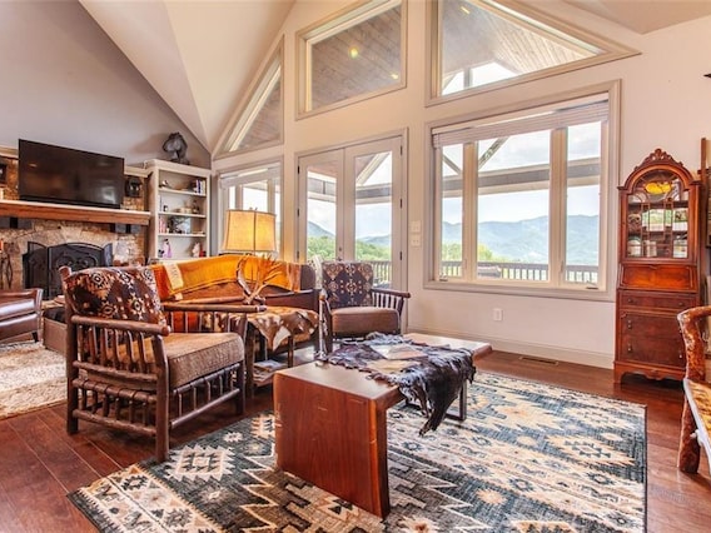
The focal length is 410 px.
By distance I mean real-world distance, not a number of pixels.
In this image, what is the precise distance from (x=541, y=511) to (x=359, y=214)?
3889 millimetres

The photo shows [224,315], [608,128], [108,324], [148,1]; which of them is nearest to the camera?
[108,324]

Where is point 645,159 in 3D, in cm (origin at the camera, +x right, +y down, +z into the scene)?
(217, -80, 302)

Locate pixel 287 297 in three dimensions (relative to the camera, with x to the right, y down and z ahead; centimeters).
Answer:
(-54, 24, 329)

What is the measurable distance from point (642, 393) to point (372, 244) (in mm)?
2989

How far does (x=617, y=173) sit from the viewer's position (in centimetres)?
327

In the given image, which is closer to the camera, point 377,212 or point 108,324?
point 108,324

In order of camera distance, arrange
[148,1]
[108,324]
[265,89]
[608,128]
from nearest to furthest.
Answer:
[108,324], [608,128], [148,1], [265,89]

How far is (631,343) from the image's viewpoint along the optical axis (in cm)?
291

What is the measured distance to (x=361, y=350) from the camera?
212 cm

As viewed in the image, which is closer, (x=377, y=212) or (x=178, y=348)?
(x=178, y=348)

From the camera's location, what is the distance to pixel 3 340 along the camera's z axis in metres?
3.96

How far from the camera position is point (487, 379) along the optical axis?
2.98 m

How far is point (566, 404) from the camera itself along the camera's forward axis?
250 centimetres

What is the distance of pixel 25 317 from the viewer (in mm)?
4082

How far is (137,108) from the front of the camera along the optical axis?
241 inches

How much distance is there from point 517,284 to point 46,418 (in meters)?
3.64

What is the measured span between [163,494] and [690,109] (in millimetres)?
4053

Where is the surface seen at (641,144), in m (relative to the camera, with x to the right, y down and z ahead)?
(2.26, -0.96, 3.18)

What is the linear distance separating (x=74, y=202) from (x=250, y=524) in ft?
18.1

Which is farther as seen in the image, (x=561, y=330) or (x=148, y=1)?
(x=148, y=1)

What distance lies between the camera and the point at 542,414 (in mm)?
2340

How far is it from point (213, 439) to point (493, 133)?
3511mm
